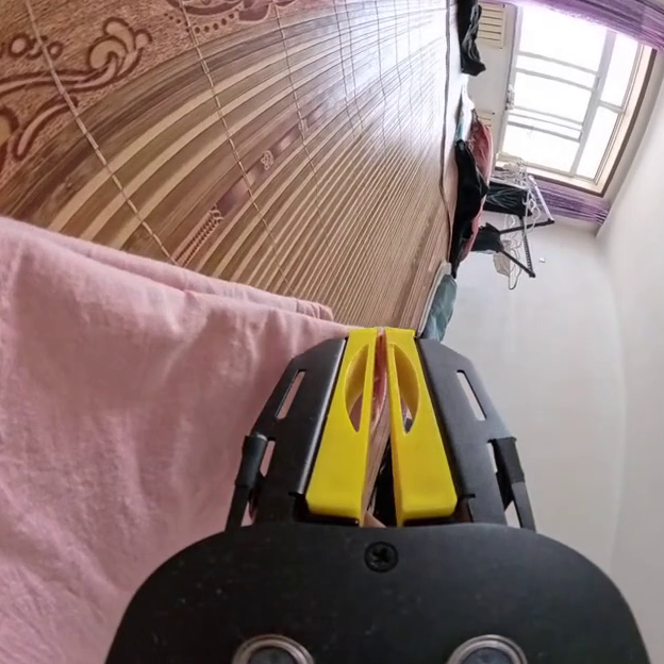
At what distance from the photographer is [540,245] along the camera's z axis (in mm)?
3853

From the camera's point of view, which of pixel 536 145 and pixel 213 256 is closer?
pixel 213 256

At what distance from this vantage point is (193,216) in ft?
0.497

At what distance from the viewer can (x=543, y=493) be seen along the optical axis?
239.7 cm

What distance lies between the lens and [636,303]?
256.6 centimetres

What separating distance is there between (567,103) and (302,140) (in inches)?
197.23

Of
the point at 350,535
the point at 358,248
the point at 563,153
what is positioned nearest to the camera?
the point at 350,535

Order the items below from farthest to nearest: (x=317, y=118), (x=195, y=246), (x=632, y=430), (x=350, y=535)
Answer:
(x=632, y=430)
(x=317, y=118)
(x=195, y=246)
(x=350, y=535)

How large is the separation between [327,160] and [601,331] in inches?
177.80

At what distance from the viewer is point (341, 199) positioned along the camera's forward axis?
30.5 cm

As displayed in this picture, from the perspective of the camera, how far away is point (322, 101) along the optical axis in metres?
0.221

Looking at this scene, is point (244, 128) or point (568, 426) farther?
point (568, 426)

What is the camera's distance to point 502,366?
315.7 cm

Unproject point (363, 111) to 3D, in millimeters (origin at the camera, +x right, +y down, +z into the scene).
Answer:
(27, -255, 292)

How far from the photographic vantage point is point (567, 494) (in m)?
2.291

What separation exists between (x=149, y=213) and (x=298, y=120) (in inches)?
5.70

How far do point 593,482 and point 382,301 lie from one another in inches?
144.55

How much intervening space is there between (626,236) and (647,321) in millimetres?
1454

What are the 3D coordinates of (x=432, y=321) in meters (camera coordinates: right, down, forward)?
(0.338, -0.035, 0.977)

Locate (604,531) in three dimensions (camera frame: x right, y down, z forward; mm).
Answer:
(2876, 2262, 1920)

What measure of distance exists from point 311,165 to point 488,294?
404.0 centimetres

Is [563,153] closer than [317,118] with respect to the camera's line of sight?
No

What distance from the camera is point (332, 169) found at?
27.2cm
